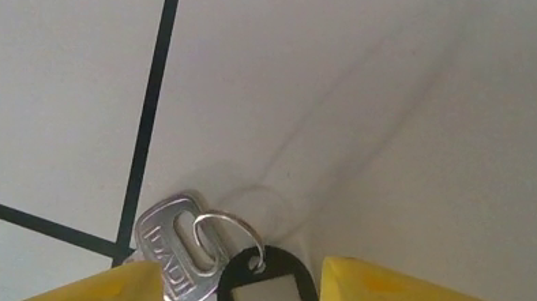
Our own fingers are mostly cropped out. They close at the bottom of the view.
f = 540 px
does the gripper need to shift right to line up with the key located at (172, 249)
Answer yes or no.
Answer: no
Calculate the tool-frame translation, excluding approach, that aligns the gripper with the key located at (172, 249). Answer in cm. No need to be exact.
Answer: left by 2, then down by 2
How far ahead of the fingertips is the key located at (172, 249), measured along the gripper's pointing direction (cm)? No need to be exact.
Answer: 3
